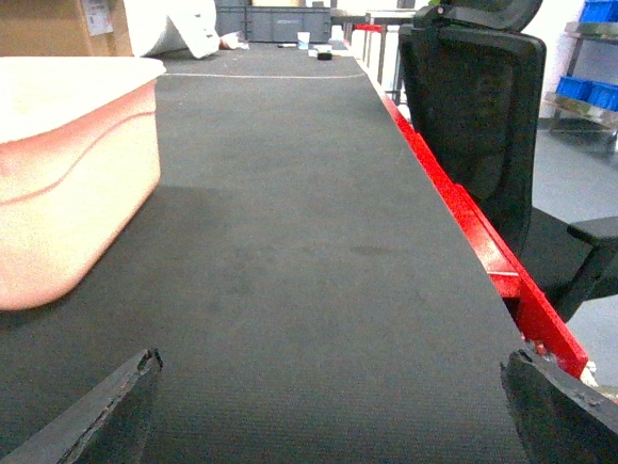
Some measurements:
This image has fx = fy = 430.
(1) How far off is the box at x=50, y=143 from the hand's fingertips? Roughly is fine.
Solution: 26 centimetres.
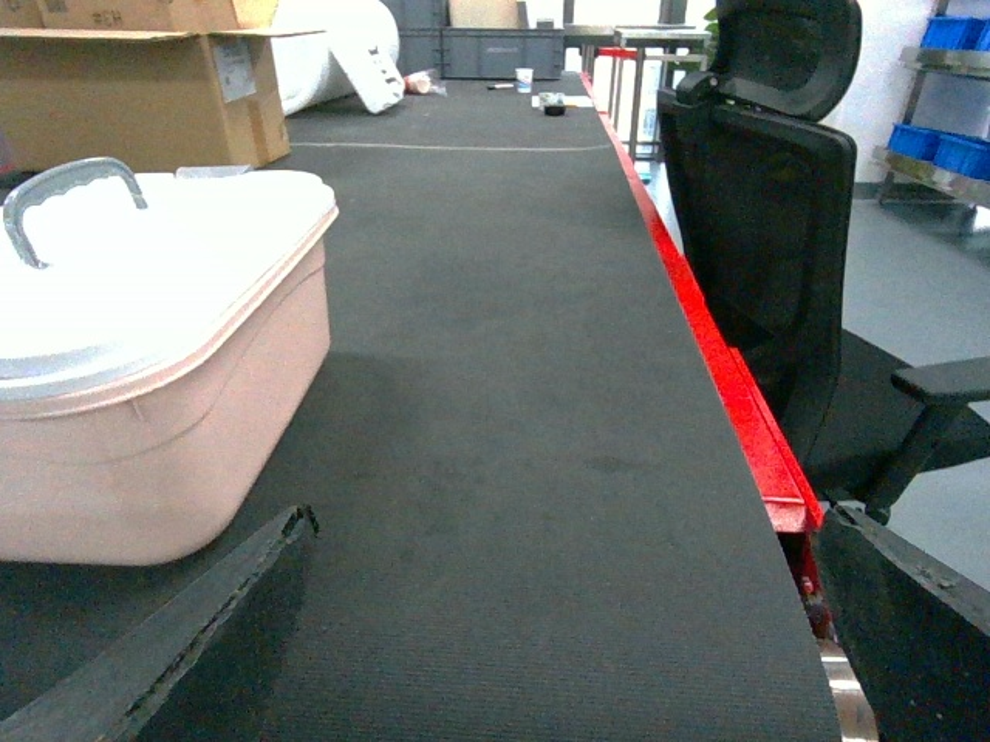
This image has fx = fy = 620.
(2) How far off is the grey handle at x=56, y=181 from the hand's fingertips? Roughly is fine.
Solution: 41 centimetres.
